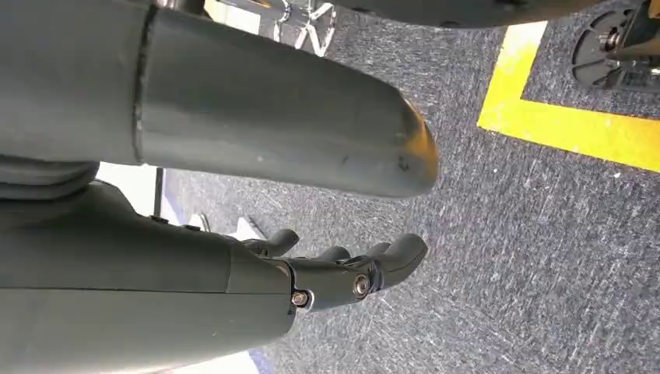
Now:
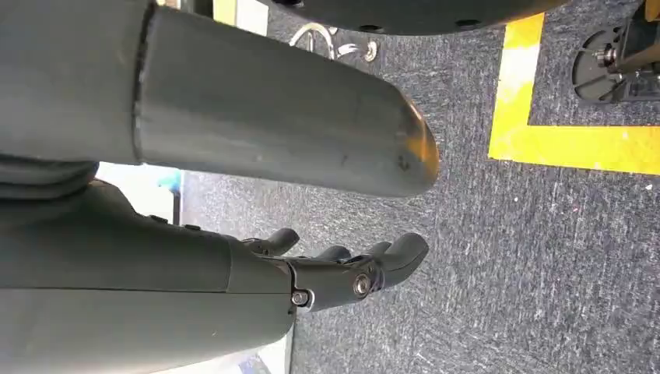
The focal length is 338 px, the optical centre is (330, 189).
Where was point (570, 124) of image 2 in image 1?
[561, 104]
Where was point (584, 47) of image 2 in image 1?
[592, 27]
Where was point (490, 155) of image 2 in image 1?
[479, 124]
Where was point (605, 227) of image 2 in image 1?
[569, 207]
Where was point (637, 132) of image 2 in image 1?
[619, 120]
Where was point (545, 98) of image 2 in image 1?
[543, 74]
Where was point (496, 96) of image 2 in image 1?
[495, 64]
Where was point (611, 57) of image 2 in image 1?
[613, 42]
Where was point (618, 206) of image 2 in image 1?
[585, 189]
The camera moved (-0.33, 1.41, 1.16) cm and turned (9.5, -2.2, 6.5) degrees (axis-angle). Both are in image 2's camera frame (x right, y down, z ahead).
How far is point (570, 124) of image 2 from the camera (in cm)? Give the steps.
Same point in image 1: (561, 104)
Lens distortion: small
With the camera's turn undone = (561, 104) rotated by (-9.5, 2.2, -6.5) degrees = (564, 134)
Parallax in y = 134 - 124 = 10 px
Pixels from centre = 134 - 189 = -55 px
Depth = (focal length × move down - pixels from centre × move ahead) / parallax = (338 × 1.41 - (-55) × 1.16) / 10 = (476.58 - (-63.8)) / 10 = 540.38 / 10 = 54.0 cm
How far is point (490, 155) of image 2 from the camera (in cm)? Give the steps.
Same point in image 1: (479, 124)
Lens distortion: small
With the camera's turn undone = (479, 124) rotated by (-9.5, 2.2, -6.5) degrees = (486, 163)
Parallax in y = 163 - 155 = 8 px, too small to triangulate
Estimated depth ≈ 66.0 cm
